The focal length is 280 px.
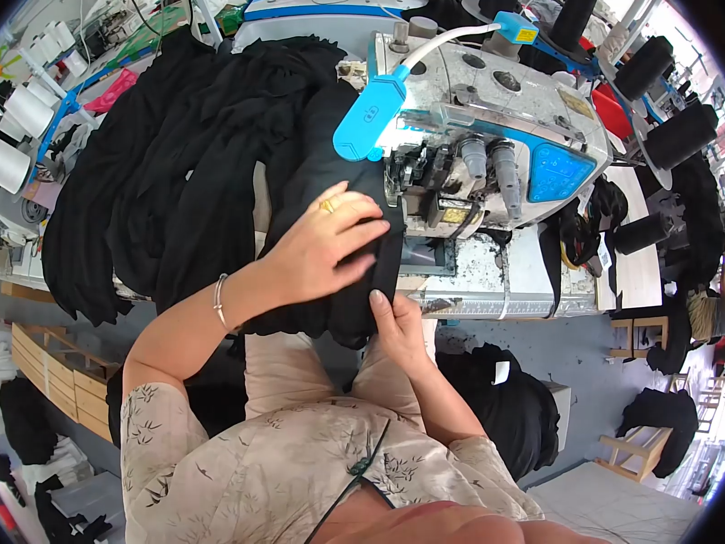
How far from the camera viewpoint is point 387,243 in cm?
30.6

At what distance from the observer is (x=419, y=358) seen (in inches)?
12.83

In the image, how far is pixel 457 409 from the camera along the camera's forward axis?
0.342m

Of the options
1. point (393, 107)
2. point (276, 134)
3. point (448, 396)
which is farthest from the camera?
point (276, 134)

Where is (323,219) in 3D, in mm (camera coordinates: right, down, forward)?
(-36, -50, 257)

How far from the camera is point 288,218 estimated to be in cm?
32.6

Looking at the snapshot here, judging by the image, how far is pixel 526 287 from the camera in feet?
1.330

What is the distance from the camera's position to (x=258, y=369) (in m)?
0.515

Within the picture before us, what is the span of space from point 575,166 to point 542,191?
58 millimetres

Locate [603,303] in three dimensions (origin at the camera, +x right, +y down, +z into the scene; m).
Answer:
(0.496, 0.061, 0.405)

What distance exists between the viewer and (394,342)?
1.023ft

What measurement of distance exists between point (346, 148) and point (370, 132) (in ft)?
0.071

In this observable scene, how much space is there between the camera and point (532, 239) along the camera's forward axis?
16.60 inches

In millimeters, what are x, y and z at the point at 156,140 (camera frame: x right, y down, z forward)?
(-374, -246, 363)

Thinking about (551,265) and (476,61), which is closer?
(476,61)

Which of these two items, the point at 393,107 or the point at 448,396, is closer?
the point at 393,107

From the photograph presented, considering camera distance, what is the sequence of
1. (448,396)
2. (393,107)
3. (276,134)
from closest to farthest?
(393,107)
(448,396)
(276,134)

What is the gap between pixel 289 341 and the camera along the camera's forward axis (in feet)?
1.796

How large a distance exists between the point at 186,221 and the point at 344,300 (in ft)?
0.835

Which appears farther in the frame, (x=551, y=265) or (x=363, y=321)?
(x=551, y=265)

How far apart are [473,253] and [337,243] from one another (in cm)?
25.4

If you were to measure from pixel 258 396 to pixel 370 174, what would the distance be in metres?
0.471

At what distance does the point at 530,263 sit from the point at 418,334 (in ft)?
0.842
